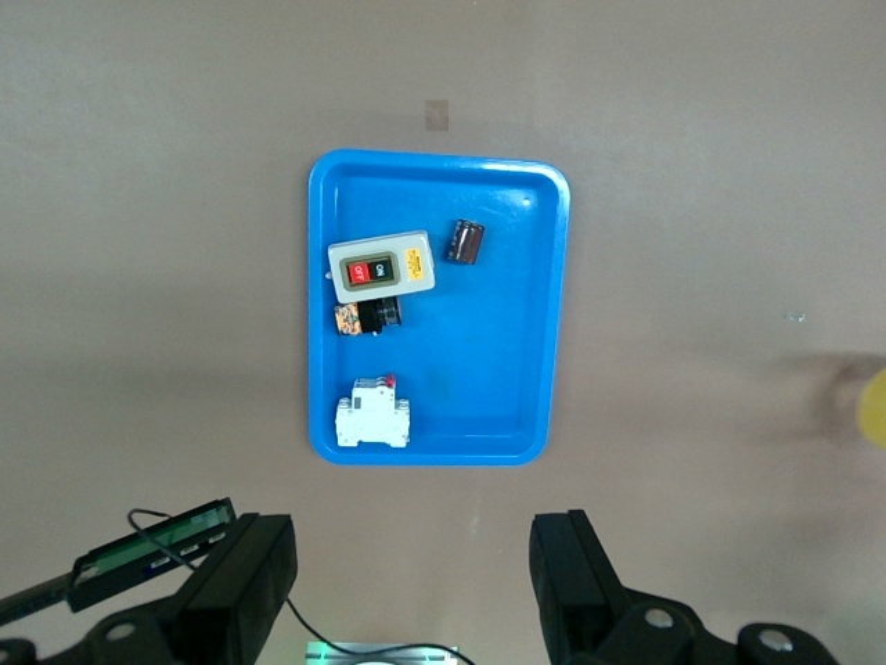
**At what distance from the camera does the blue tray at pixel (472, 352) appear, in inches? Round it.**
24in, roughly.

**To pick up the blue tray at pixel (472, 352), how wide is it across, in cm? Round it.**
Best guess: 26cm.

